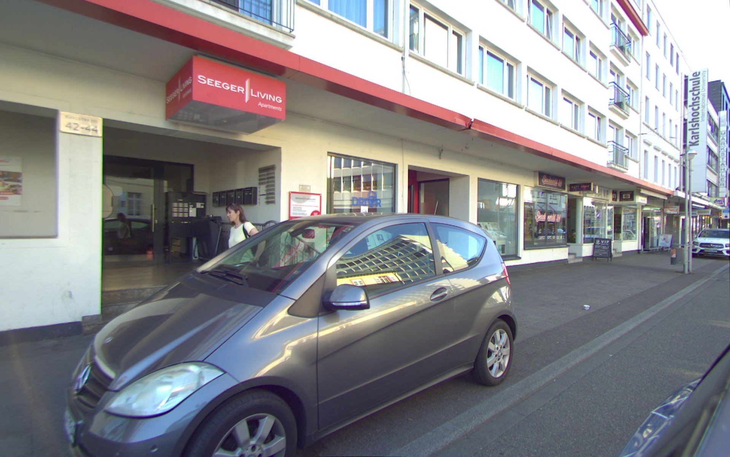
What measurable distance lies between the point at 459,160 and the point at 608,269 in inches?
285

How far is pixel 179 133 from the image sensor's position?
5.82 metres

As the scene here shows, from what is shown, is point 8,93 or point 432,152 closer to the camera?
point 8,93

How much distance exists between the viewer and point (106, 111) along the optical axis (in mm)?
4918

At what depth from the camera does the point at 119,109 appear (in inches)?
198

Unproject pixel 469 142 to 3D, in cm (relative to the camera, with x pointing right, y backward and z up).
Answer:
(269, -930, 193)

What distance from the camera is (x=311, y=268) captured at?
3.97 metres

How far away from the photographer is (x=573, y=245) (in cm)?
1686

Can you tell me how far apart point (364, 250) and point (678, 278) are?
11.8 m

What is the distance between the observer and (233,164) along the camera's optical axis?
821 centimetres

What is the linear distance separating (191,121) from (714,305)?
10.2 metres

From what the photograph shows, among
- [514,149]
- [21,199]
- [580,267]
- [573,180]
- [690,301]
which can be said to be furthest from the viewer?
[573,180]

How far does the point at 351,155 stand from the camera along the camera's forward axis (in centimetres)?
770

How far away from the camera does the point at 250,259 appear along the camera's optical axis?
2.96 metres

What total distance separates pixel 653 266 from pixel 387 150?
12.4 meters

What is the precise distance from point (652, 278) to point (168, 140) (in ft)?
45.4

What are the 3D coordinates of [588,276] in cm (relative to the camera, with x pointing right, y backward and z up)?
(681, -1124, -150)

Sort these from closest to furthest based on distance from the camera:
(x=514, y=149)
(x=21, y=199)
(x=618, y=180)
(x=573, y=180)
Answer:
(x=21, y=199), (x=514, y=149), (x=573, y=180), (x=618, y=180)

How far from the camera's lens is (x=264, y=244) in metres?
3.02

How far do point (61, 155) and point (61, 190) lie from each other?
1.35ft

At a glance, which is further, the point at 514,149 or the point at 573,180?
the point at 573,180

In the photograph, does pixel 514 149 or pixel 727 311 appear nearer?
pixel 727 311

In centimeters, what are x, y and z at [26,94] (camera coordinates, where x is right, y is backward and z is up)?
(-389, -439, 145)
